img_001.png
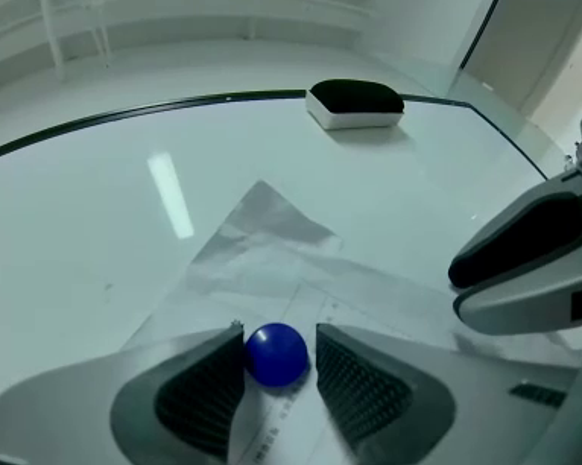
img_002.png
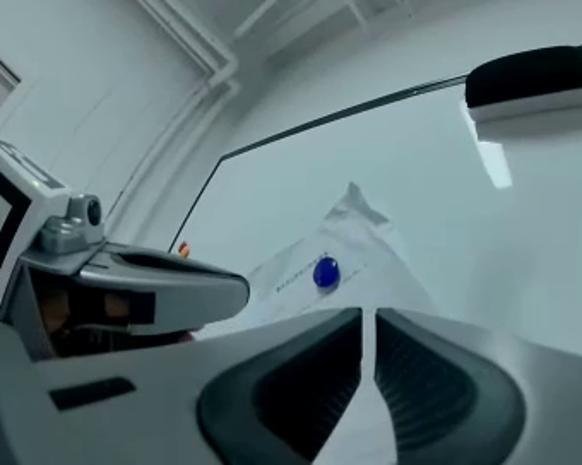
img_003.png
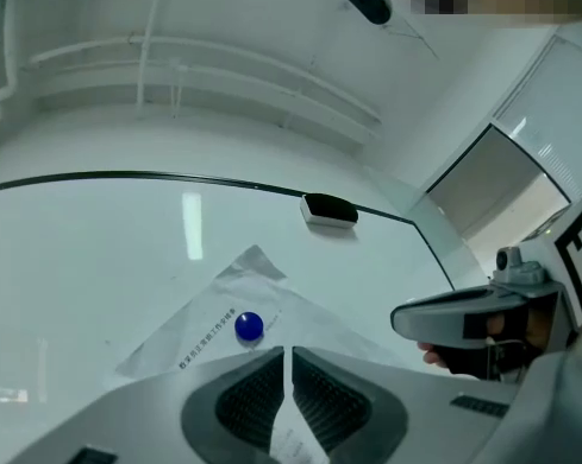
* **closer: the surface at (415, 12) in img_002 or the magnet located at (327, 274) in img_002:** The magnet located at (327, 274) in img_002.
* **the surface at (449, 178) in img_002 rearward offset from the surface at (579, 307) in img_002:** 102 mm.
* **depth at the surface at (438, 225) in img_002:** 181 mm.
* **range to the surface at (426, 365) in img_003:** 205 mm.
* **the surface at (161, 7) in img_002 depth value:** 1560 mm.
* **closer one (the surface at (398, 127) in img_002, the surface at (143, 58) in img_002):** The surface at (398, 127) in img_002.
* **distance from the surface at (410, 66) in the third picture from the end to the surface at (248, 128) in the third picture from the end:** 1845 mm.
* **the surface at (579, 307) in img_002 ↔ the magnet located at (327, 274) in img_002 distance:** 195 mm.
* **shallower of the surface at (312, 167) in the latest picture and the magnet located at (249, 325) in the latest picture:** The magnet located at (249, 325) in the latest picture.
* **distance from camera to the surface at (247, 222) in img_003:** 264 mm.
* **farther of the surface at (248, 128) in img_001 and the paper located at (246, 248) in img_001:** The surface at (248, 128) in img_001.
